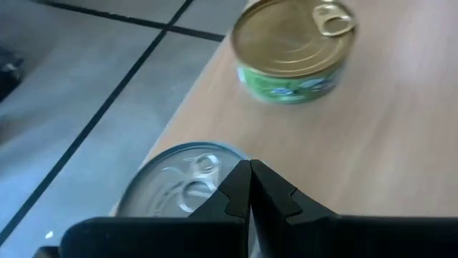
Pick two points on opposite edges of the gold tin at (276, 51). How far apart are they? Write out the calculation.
Real span ≈ 7.5 cm
Opposite edges: (235, 51), (349, 51)
Span in pixels = 349 − 235 = 114 px
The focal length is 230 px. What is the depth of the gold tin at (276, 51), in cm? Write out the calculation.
Depth = focal length × real span / span in pixels = 230 × 7.5 / 114 = 15.1 cm
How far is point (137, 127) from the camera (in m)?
1.482
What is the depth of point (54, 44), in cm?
222.0
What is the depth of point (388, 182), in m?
0.132
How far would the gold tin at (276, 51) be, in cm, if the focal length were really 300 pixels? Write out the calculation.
Depth = focal length × real span / span in pixels = 300 × 7.5 / 114 = 19.7 cm
